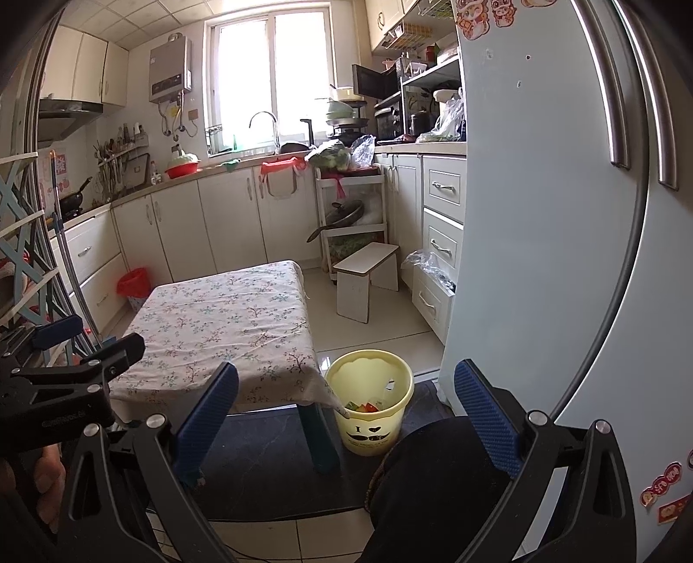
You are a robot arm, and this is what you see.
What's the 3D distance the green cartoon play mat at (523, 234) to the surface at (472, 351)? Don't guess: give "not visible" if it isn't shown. not visible
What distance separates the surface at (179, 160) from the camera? 1.33 m
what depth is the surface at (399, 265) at 1.38 m
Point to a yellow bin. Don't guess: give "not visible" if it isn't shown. (368, 399)
